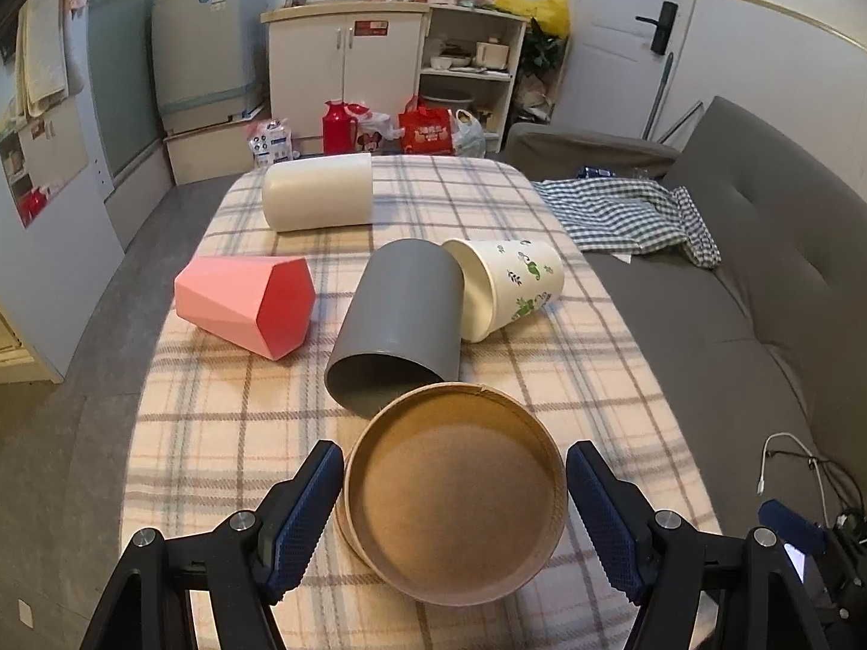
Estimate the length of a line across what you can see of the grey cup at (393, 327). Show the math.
Real size: about 6.4 cm
Opposite edges: (347, 310), (459, 352)
Apparent size = sqrt((459 - 347)^2 + (352 - 310)^2) = 120 px
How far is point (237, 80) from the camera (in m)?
1.075
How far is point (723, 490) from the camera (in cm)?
42.6
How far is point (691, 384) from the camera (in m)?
0.544
